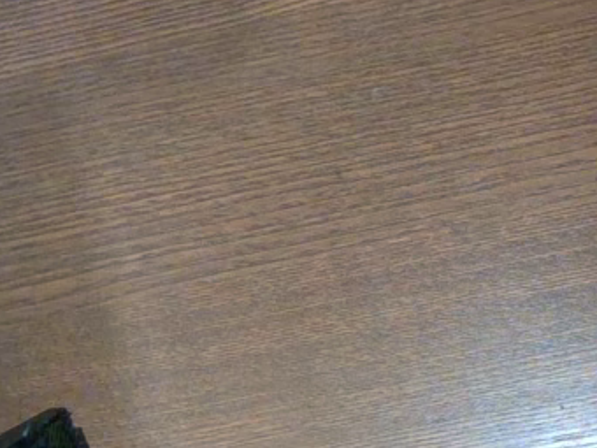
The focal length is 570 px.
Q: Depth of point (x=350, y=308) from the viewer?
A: About 0.250m from the camera.
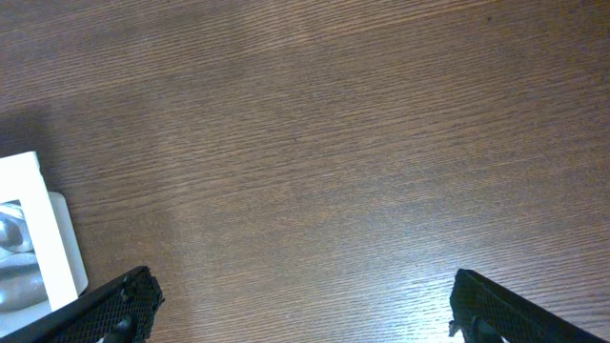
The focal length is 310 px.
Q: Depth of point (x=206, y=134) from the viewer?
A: About 0.252m from the camera.
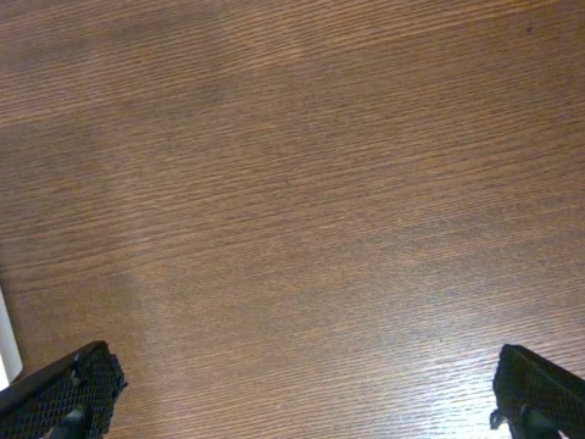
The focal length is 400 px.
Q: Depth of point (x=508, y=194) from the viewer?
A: About 0.246m from the camera.
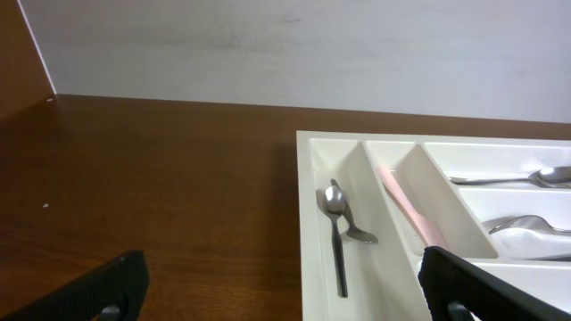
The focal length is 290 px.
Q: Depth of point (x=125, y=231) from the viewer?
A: About 0.324m from the camera.
